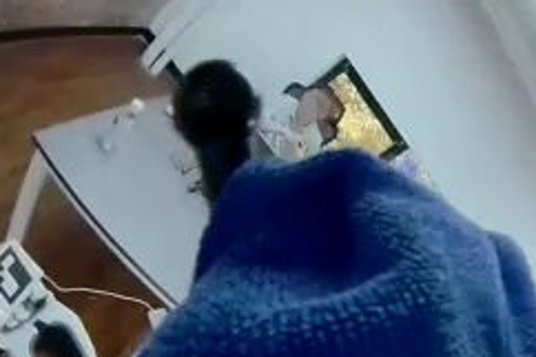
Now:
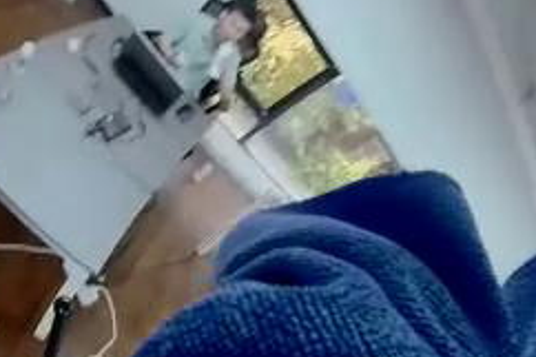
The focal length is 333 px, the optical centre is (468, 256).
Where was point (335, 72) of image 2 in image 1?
[403, 146]
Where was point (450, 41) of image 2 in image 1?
[508, 113]
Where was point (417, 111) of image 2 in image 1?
[480, 181]
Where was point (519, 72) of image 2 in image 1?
out of view
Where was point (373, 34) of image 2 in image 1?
[437, 111]
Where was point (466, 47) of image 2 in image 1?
[523, 118]
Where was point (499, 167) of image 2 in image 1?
out of view
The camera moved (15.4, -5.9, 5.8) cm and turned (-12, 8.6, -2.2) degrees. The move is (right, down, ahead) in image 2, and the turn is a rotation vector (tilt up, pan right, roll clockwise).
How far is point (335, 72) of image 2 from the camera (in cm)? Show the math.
Match in image 1: (403, 146)
Lens distortion: too large to triangulate
Depth ≈ 259.5 cm
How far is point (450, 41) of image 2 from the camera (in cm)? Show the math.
Match in image 1: (508, 113)
Lens distortion: too large to triangulate
Depth ≈ 243.0 cm
